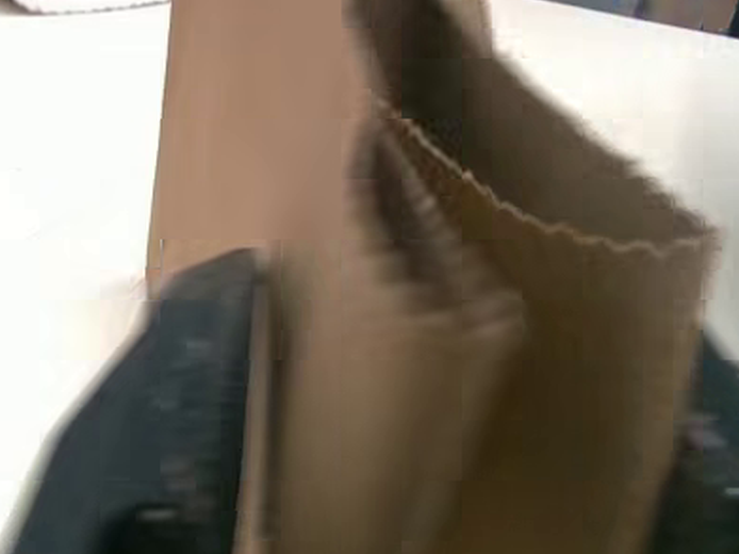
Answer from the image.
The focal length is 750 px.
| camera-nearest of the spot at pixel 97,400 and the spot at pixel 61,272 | spot at pixel 97,400 |
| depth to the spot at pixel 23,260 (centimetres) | 27 |
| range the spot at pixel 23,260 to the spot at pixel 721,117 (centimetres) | 39 |
